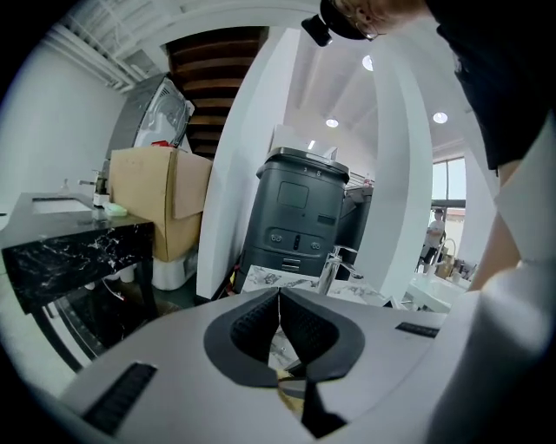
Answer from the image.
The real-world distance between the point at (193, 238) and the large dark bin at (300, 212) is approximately 57.4 centimetres.
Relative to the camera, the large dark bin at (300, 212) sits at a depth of 69.6 centimetres.
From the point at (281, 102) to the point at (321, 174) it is 201.5 centimetres.
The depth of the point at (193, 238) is 60.3 centimetres.
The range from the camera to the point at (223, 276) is 86.1 centimetres.
